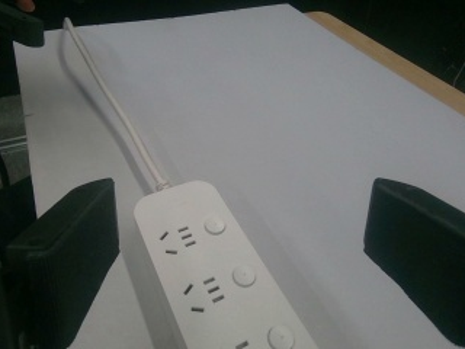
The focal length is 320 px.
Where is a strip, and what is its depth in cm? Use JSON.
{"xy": [218, 277], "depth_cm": 20.4}
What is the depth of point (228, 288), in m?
0.20
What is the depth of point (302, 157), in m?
0.33
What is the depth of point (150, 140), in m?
0.33
